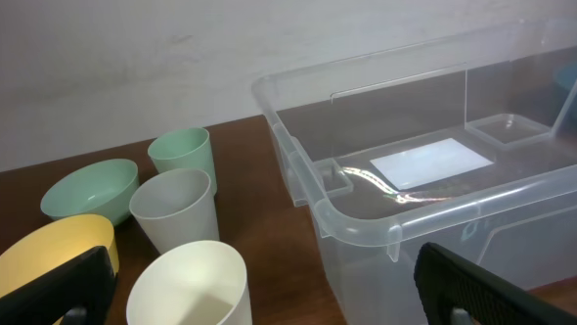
How far sideways must you move the gripper to be aligned with the yellow bowl at (78,232)?
a: right 20.5 cm b: left 20.5 cm
Answer:
b
How far should the end effector advance along its axis to be level with the white cup at (190,291)?
a: 19.1 cm b: 10.3 cm
Answer:
b
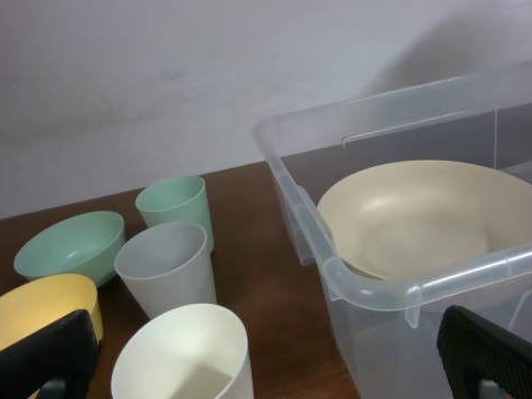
How far sideways must you move the gripper to be aligned with the white cup at (163,261)?
a: left 10.0 cm b: right 10.0 cm
Answer:
a
How far should the end effector advance along its axis to be level with the white cup at (163,261)?
a: 32.1 cm b: 20.3 cm
Answer:
b
